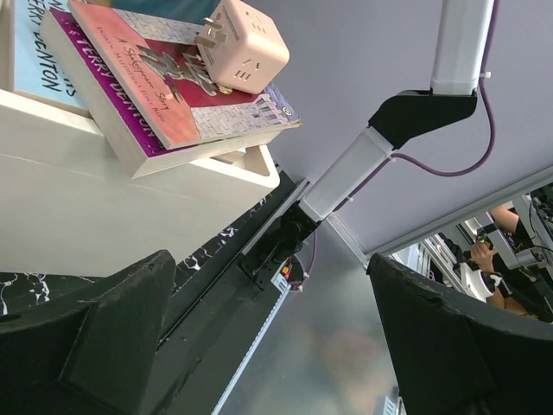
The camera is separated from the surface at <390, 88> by 77.6cm.
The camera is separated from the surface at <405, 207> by 90.1cm.
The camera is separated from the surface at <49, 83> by 23.1cm.
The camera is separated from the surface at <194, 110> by 26.7cm.
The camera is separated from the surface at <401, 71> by 75.0cm.
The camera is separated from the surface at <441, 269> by 131.2cm.
